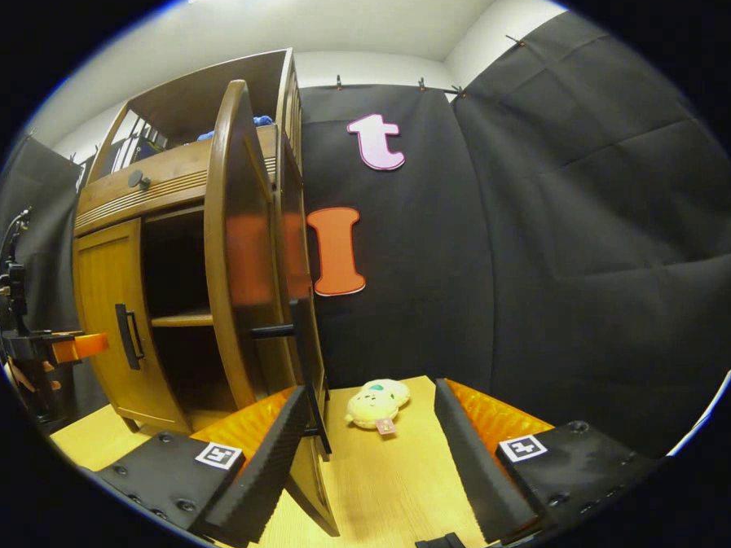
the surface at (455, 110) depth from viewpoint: 98.6 centimeters
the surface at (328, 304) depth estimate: 89.5 centimeters
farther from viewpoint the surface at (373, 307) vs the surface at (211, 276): the surface at (373, 307)
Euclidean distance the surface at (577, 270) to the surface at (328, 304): 81.1 centimeters
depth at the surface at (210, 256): 11.5 centimeters
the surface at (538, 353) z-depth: 66.9 centimeters
